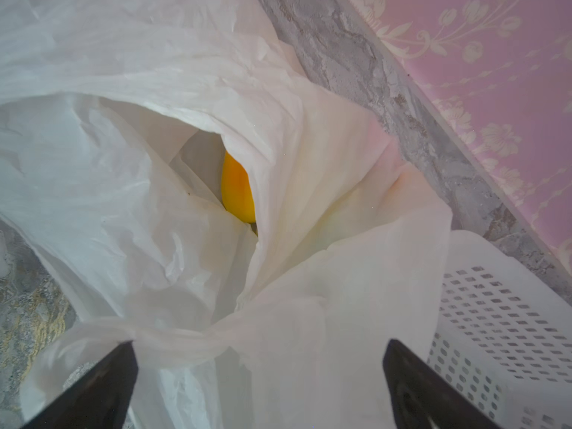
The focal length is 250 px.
**Someone sees this photo reflected in a mirror. Which half, right or left, should they look at to find the part of the white perforated basket located at (519, 353)?**
left

**When the plastic bag located at (73, 161) is dragged toward the photo's centre, which side of it trails, left or right?**
left

**If air were blown at the white perforated basket located at (519, 353) from the photo's middle outward, which way would the white perforated basket located at (519, 353) be pushed, left or right?**
right

